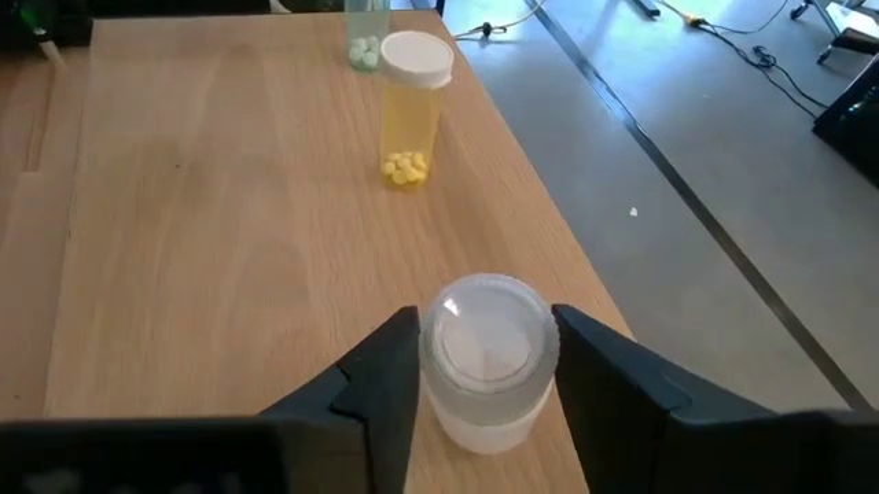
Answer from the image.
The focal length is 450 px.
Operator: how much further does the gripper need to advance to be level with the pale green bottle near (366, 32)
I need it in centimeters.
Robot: 16.7 centimeters
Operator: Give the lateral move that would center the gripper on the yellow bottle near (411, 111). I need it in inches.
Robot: 1.0 inches left
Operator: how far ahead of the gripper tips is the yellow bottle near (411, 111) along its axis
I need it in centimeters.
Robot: 8.1 centimeters
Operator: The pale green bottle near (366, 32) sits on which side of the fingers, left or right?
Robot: Left
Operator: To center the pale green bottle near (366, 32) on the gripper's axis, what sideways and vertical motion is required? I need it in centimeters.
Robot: 5.6 centimeters left / 8.1 centimeters up
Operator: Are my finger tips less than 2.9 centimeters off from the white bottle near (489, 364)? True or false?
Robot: True
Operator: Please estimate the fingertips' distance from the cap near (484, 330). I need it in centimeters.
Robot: 0.8 centimeters
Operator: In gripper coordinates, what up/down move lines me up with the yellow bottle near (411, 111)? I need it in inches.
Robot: 1.8 inches up
